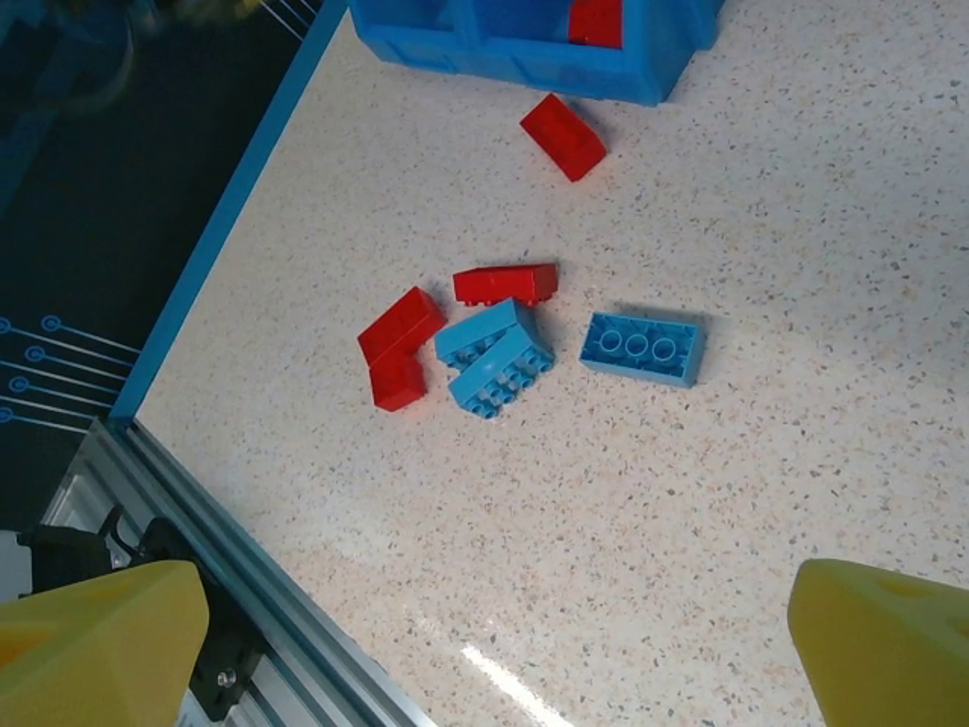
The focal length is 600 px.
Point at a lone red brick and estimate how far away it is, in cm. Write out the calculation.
Location: (562, 135)
Endpoints: (546, 153), (583, 120)
Apparent size = sqrt((583 - 546)^2 + (153 - 120)^2) = 50 px
Actual size ≈ 3.3 cm
Distance = focal length * actual size / apparent size = 600 * 3.3 / 50 = 39.6 cm
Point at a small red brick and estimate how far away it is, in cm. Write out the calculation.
Location: (504, 282)
Endpoints: (453, 290), (557, 283)
Apparent size = sqrt((557 - 453)^2 + (290 - 283)^2) = 104 px
Actual size ≈ 7.1 cm
Distance = focal length * actual size / apparent size = 600 * 7.1 / 104 = 41.0 cm
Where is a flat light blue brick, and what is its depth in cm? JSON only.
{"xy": [644, 347], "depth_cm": 33.9}
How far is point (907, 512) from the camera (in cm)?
26.5
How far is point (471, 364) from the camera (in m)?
0.406
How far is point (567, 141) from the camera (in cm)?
40.9
